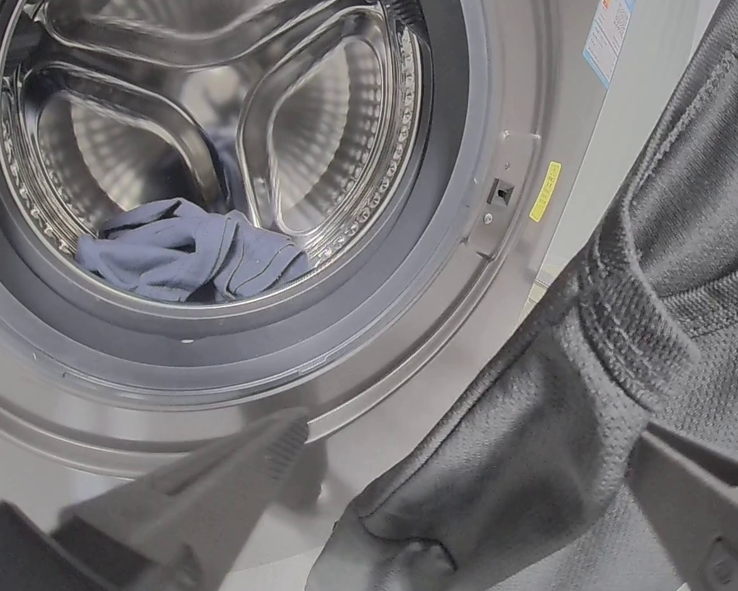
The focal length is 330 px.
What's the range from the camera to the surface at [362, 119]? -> About 45.2 cm
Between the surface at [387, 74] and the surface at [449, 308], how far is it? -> About 36.9 cm
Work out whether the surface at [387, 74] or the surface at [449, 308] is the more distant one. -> The surface at [387, 74]
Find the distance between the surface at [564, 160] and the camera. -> About 23.1 cm
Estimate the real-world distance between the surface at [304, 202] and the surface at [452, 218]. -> About 32.2 cm
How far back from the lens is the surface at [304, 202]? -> About 48.1 cm
